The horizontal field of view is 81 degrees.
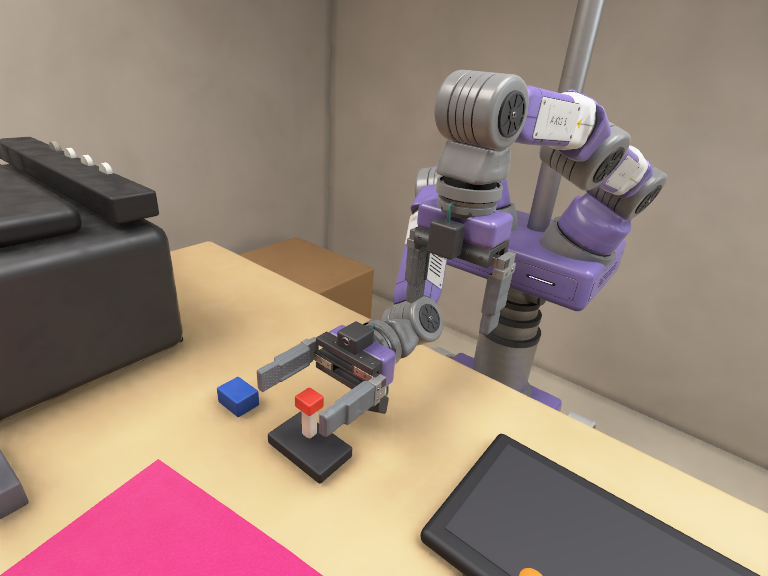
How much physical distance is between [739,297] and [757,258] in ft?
0.459

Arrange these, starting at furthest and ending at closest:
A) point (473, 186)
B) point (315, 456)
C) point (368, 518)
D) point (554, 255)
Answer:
point (554, 255)
point (315, 456)
point (368, 518)
point (473, 186)

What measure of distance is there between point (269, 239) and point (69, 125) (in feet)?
3.239

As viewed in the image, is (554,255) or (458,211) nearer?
(458,211)

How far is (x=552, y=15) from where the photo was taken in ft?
5.140

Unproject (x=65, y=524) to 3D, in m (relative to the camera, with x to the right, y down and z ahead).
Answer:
(-0.341, 0.253, 0.482)

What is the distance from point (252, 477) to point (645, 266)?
1.584 meters

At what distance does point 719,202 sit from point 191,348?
5.249 feet

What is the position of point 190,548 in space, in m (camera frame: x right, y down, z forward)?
(-0.201, 0.271, 0.468)

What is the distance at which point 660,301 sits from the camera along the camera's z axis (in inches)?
64.67

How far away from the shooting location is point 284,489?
53.9 centimetres

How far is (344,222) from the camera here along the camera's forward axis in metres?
2.533

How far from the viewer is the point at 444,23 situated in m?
1.814

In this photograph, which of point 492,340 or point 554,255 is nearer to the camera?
point 554,255

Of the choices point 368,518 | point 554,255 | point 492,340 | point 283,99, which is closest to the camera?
point 368,518

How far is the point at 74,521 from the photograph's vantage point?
48.5 cm

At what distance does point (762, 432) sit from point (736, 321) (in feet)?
1.372

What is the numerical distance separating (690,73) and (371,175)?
4.475 ft

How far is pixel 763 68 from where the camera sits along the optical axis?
4.200ft

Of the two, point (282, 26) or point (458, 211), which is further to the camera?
point (282, 26)

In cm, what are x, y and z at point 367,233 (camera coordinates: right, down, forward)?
(-9.0, -29.6, 244.9)

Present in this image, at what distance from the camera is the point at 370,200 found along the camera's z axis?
7.743 feet

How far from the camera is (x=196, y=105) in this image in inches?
70.36
